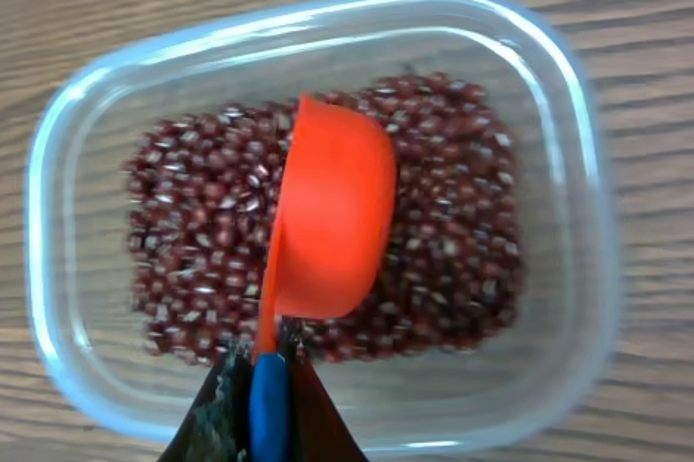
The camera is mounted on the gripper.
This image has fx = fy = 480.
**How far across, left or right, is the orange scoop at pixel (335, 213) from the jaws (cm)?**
right: 1.4 centimeters

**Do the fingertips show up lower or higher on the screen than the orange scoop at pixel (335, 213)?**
lower

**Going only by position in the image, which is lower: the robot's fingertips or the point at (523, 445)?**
the point at (523, 445)

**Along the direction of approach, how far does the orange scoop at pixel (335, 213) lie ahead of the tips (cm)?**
approx. 3.0 centimeters

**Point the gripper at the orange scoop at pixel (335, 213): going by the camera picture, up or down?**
up

